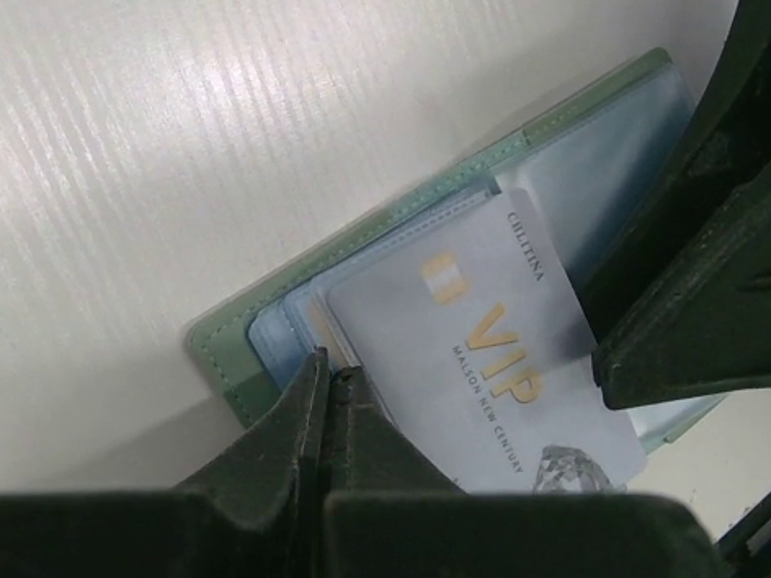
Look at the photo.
If arms enter from the left and right edges of the photo and the nearer arm always does the grasp, should the right arm take the card holder at (588, 155)?
Answer: Yes.
Is a small rightward camera yaw a good way to centre the card holder at (588, 155)?
Answer: Yes.
